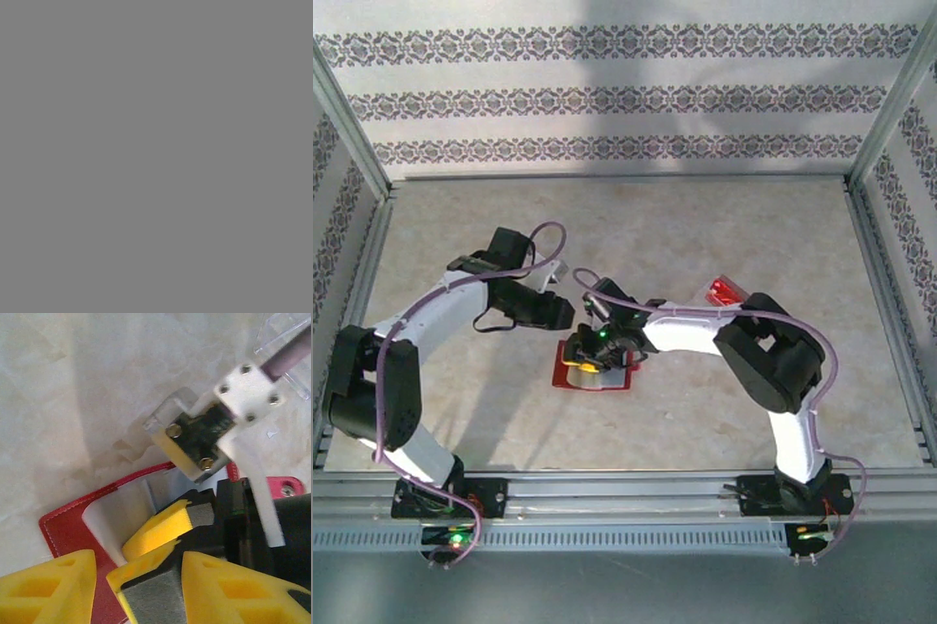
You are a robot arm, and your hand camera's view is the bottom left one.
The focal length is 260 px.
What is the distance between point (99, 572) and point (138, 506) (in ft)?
0.182

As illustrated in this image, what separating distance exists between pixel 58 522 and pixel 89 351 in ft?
0.378

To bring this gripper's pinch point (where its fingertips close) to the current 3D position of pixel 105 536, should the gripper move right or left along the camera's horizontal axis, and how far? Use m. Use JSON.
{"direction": "left", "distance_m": 0.030}

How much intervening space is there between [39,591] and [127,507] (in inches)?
4.78

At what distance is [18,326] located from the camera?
142 millimetres

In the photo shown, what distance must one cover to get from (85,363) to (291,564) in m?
0.161

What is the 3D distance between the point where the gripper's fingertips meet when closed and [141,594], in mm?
37

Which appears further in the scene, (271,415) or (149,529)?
(271,415)

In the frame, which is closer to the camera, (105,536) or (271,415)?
(105,536)

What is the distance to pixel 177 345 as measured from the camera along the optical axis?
0.204m

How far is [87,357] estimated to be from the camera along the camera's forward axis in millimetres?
166

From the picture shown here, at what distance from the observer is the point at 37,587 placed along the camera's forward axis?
6.9 centimetres

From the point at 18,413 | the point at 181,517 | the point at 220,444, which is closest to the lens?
the point at 220,444

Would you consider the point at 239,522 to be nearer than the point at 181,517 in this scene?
Yes

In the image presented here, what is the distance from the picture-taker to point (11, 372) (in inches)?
5.58

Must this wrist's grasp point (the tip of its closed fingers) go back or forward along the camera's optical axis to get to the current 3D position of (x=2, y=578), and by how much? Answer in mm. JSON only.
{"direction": "back", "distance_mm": 27}

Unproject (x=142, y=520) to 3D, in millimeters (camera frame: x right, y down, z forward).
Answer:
(-10, 41, 198)

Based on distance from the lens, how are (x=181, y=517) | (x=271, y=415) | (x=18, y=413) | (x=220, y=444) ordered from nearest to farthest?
(x=220, y=444)
(x=18, y=413)
(x=181, y=517)
(x=271, y=415)

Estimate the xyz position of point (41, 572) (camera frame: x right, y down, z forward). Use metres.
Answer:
(-0.032, 0.030, 0.070)

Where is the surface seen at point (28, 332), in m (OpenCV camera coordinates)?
(-0.075, -0.081, 0.145)

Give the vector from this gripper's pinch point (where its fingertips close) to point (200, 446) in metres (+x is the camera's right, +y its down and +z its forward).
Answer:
(0.025, -0.044, 0.016)

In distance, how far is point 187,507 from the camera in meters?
0.166

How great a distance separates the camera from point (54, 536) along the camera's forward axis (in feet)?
0.537

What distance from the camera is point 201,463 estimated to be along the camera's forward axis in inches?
4.38

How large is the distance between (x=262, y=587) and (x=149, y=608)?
7.2 centimetres

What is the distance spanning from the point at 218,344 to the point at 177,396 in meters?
0.153

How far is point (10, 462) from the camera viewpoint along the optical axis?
14.6cm
